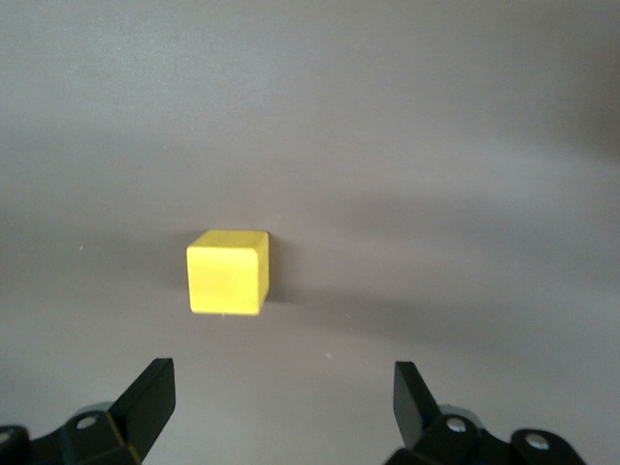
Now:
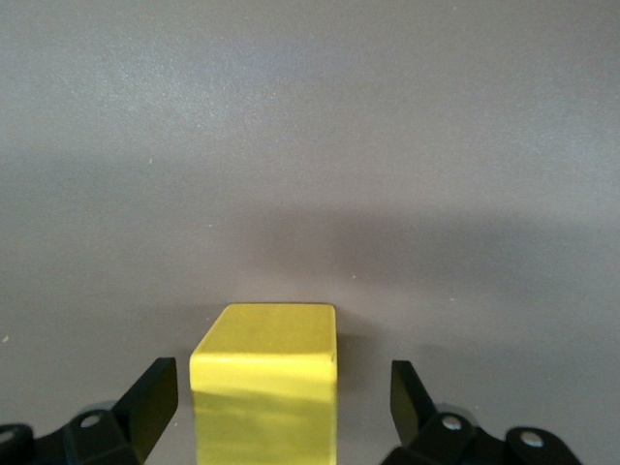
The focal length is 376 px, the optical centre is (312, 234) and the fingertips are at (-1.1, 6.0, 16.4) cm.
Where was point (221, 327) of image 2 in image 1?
[203, 238]
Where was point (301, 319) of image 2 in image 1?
[246, 236]
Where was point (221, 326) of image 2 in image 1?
[203, 238]
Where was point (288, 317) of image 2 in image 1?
[239, 235]
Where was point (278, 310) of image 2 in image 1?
[235, 232]
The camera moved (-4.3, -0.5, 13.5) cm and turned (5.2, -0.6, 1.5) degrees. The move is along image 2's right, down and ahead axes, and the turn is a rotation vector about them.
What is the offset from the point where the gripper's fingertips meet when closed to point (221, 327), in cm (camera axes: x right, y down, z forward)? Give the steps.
In image 1: (203, 238)
Lens distortion: small
Corrected for the turn = (203, 238) rotated by (-5.2, 0.6, -1.5) degrees = (207, 275)
Shift in y = 275 - 327 = -52 px
Pixels from centre = 275 - 234 = 41 px
Depth = (focal length * move down - pixels from centre * move ahead) / shift = (376 * (-0.5) - 41 * 13.5) / (-52) = (-188 - 553.5) / (-52) = -741.5 / (-52) = 14.3 cm
Right of the camera = (x - centre x) * depth / focal length = (221 - 312) * 14.3 / 376 = -3.5 cm
Down from the camera = (y - centre y) * depth / focal length = (327 - 234) * 14.3 / 376 = 3.5 cm
Offset = (right, down, depth) - fingertips = (-3.5, 3.5, 14.3) - (-1.1, 6.0, 16.4) = (-2.4, -2.5, -2.1) cm
If I closed now, would that point be between the fingertips? no
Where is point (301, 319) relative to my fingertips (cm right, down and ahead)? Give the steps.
In image 1: (246, 236)
Lens distortion: small
Corrected for the turn = (246, 236) rotated by (-5.2, 0.6, -1.5) degrees = (250, 272)
Shift in x = 250 - 301 = -51 px
Pixels from centre = 250 - 312 = -62 px
Depth = (focal length * move right - pixels from centre * move ahead) / shift = (376 * (-4.3) - (-62) * 13.5) / (-51) = (-1616.8 - (-837)) / (-51) = -779.8 / (-51) = 15.3 cm
Right of the camera = (x - centre x) * depth / focal length = (301 - 312) * 15.3 / 376 = -0.4 cm
Down from the camera = (y - centre y) * depth / focal length = (319 - 234) * 15.3 / 376 = 3.5 cm
Offset = (right, down, depth) - fingertips = (-0.4, 3.5, 15.3) - (-1.1, 6.0, 16.4) = (0.7, -2.5, -1.1) cm
If I closed now, would that point be between the fingertips? no
